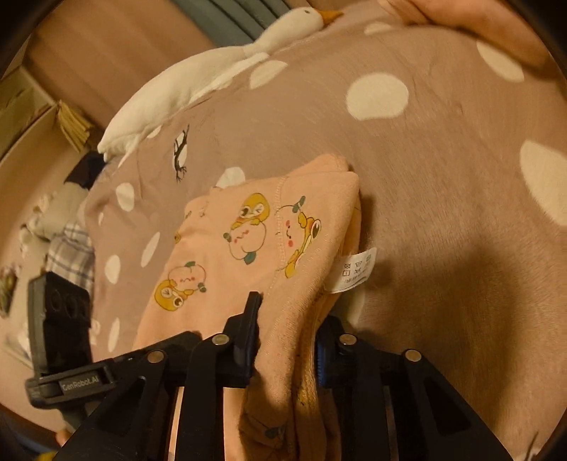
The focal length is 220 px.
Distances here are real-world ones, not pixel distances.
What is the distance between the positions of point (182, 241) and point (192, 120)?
26.6cm

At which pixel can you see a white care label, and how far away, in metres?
(354, 271), 0.090 metres

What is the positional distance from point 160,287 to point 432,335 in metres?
0.196

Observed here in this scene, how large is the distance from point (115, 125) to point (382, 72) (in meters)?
0.636

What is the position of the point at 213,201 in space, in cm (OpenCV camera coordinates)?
(-6.3, -4.0, 19.2)

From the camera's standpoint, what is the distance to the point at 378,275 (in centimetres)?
10.7

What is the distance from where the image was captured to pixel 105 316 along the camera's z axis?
1.210ft

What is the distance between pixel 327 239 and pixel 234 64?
586mm

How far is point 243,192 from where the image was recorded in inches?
6.64

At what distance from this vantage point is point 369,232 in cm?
12.2

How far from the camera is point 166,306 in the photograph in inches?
6.13

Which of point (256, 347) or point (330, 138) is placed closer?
point (256, 347)

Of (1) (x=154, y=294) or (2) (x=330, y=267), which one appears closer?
(2) (x=330, y=267)

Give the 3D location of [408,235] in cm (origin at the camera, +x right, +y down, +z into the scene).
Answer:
(6.9, -0.5, 10.6)

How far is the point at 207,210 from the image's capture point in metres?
0.193

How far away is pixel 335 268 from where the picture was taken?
9.1 centimetres

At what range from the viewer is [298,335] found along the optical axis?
80 mm

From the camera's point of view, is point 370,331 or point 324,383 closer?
point 324,383

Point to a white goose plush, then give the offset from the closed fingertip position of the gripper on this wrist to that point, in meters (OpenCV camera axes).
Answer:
(198,82), offset (-0.206, -0.436, 0.270)
